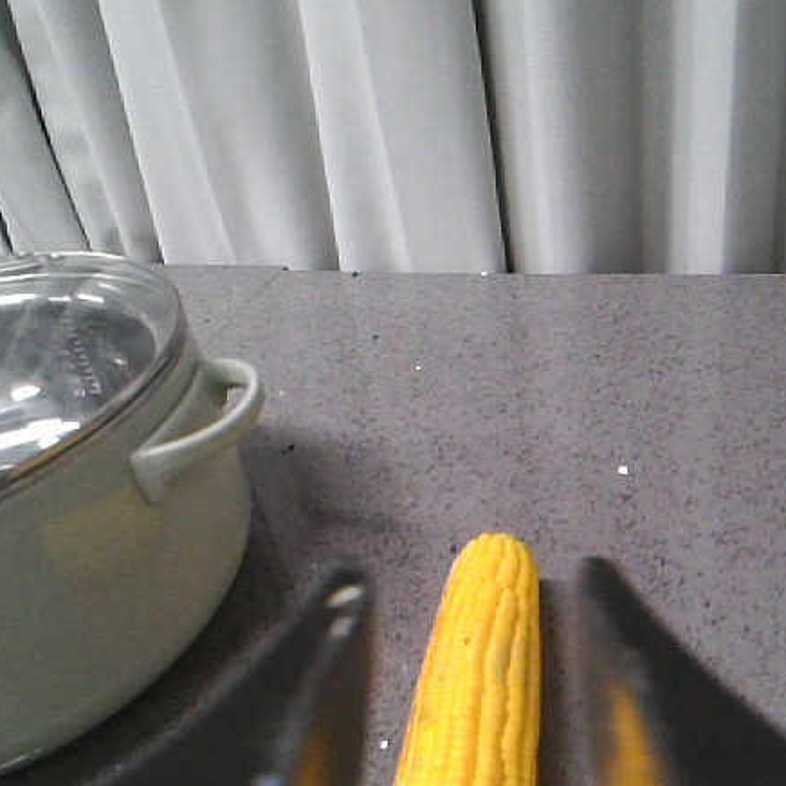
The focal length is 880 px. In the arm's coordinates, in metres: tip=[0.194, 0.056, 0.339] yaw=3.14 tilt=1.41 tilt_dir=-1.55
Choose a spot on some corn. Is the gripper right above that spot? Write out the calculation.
Corn: pixel (478, 687)
Going straight down, the gripper lands: below the picture
Error right in the picture ≈ -0.022 m
Error up in the picture ≈ 0.138 m
Picture right, in the arm's axes = (cos(yaw), sin(yaw)) = (cos(3.14), sin(3.14)) = (-1.000, 0.002)
Picture up, in the arm's axes = (-sin(yaw), cos(yaw)) = (-0.002, -1.000)
Move = error right × picture right + error up × picture up = -0.022 × (-1.000, 0.002) + 0.138 × (-0.002, -1.000) = (0.022, -0.138) m
New position = tip + move = (0.194, 0.056) + (0.022, -0.138) = (0.216, -0.082) m
Distance to move = √(0.022² + (-0.138)²) = 0.140 m
Lined up (within 0.02 m)? 0.140 ≥ 0.02, so no
